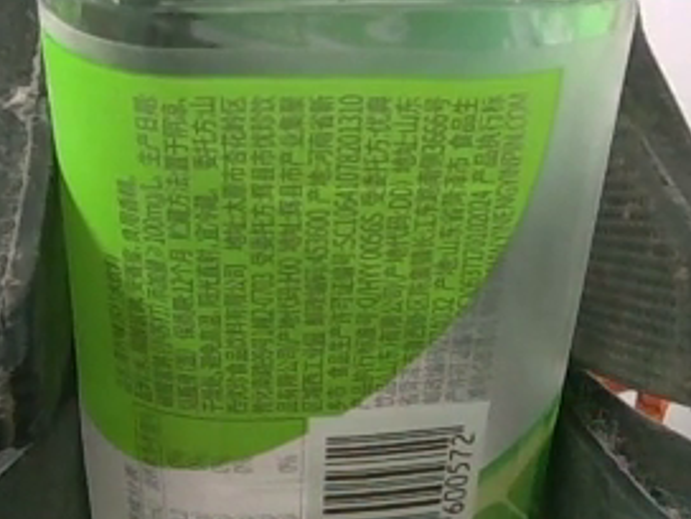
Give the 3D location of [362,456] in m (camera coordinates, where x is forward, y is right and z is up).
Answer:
(0.103, 0.002, -0.020)

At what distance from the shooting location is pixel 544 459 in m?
0.113

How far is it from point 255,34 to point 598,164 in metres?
0.035

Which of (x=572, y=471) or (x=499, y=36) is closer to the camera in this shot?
(x=499, y=36)

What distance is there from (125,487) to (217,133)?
0.044 meters

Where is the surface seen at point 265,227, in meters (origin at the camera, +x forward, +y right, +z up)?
(0.088, -0.007, 0.003)

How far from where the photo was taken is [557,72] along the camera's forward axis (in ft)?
0.281

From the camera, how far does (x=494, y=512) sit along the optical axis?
4.39 inches

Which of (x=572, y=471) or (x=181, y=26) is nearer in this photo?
(x=181, y=26)

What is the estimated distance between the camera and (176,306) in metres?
0.092

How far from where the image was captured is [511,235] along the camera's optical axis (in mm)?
92

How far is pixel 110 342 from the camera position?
0.097m

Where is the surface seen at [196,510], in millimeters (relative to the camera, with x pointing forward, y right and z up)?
(105, -16, -26)

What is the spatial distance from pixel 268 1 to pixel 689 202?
4.4 cm

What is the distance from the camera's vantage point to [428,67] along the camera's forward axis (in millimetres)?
82

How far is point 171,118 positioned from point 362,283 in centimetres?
2.3

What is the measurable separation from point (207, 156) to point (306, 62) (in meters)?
0.012

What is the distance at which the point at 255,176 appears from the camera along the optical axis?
0.085 m

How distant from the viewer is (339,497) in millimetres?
106

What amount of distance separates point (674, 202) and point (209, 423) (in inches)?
1.96
